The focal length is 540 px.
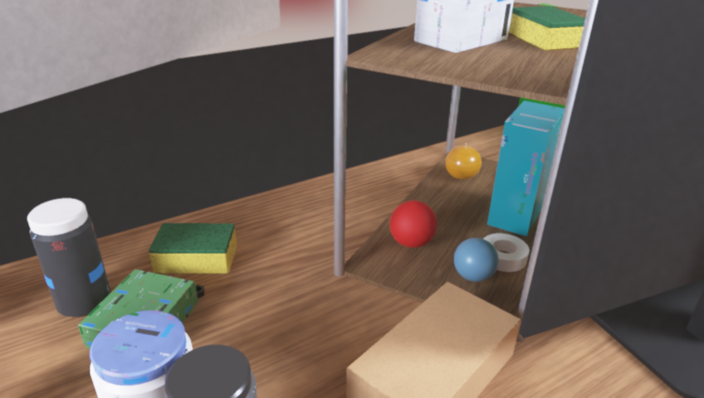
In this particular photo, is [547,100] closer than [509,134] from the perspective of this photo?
Yes

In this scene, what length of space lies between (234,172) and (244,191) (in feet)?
0.755

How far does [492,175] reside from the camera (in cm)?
96.2

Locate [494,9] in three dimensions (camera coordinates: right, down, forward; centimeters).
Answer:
(16.4, -21.8, 61.9)

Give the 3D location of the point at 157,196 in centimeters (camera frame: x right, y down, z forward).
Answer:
(-95.8, -1.0, 264.5)

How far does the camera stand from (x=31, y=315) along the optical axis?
646 mm

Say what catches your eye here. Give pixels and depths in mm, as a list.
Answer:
- jar (137,355): 461 mm
- ball (413,224): 726 mm
- sponge (193,248): 702 mm

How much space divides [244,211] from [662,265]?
57.8cm

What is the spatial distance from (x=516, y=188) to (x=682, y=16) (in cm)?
40.1

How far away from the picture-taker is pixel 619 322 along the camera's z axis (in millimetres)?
637

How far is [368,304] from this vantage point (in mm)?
672

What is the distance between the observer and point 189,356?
1.492 feet

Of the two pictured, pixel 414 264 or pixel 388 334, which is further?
pixel 414 264

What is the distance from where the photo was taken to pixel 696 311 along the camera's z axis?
24.15 inches

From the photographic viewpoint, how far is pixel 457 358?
52.7 cm

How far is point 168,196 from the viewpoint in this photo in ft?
8.684

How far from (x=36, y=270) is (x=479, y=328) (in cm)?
57.9
